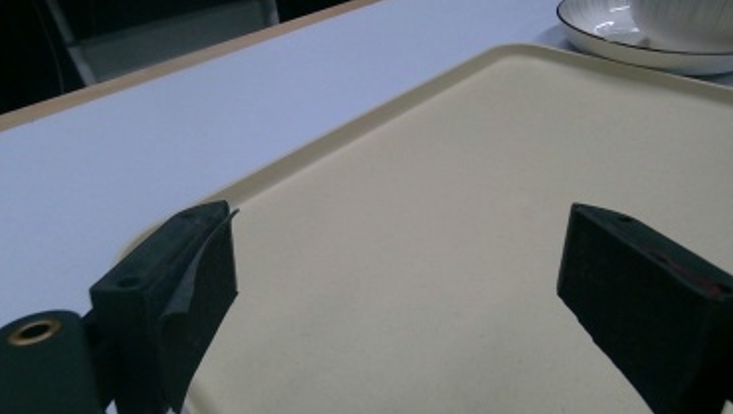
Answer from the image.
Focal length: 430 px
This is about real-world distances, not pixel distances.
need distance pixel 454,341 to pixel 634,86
28.0cm

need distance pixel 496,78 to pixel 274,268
25.9cm

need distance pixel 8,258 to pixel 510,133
31.6cm

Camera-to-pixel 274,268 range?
21.6cm

